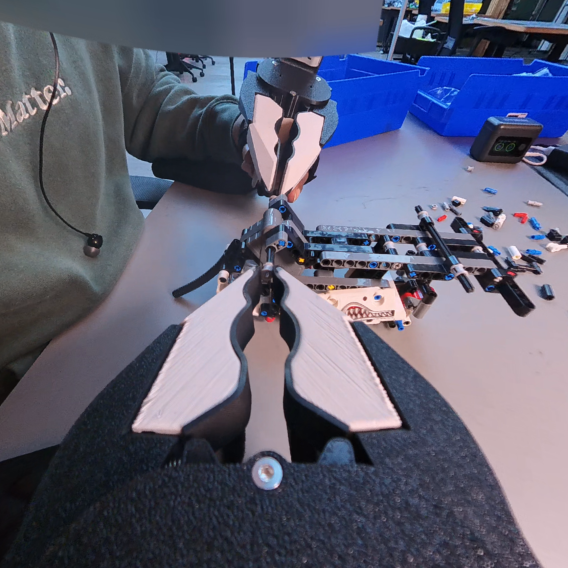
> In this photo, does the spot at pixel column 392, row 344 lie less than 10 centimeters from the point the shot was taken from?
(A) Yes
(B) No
(B) No
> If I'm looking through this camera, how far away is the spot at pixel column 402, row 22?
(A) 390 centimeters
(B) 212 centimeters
(B) 212 centimeters
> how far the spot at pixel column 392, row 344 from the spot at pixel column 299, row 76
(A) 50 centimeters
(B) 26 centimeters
(B) 26 centimeters
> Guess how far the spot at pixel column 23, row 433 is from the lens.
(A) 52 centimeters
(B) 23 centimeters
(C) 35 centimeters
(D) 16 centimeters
(D) 16 centimeters
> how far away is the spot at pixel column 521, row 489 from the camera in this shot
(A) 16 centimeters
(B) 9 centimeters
(A) 16 centimeters
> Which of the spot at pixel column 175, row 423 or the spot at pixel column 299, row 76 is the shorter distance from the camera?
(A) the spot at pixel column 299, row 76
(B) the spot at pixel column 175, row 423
(B) the spot at pixel column 175, row 423
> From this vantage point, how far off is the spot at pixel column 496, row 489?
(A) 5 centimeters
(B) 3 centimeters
(A) 5 centimeters
